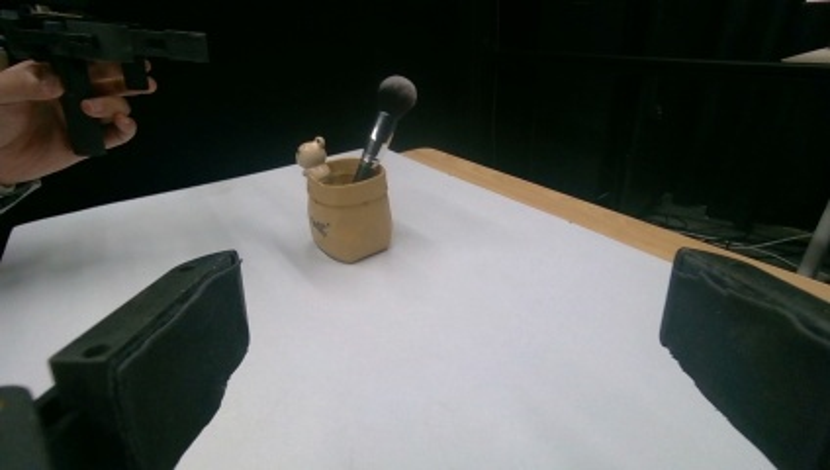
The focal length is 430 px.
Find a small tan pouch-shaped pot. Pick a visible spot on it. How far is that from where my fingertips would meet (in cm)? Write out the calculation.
Where the fingertips would meet: at (448, 259), depth ≈ 11.2 cm
Small tan pouch-shaped pot: at (349, 214), depth ≈ 37.0 cm
Forward = object depth - fingertip depth = 37.0 - 11.2 = 25.8 cm
Right of the fingertips ≈ -6.5 cm
Down from the fingertips ≈ -2.4 cm
Distance = √(forward² + right² + down²) = √(25.8² + (-6.5)² + (-2.4)²) = 26.7 cm
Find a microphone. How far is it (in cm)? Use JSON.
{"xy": [396, 91], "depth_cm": 37.4}
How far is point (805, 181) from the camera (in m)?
1.587
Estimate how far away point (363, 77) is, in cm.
118.8
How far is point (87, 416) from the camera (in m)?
0.055
